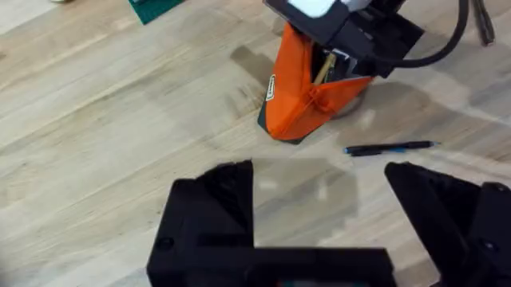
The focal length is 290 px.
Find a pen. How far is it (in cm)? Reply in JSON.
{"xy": [390, 147], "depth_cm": 44.9}
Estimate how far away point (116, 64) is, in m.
0.48
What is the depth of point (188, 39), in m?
0.48
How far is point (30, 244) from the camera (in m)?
0.46
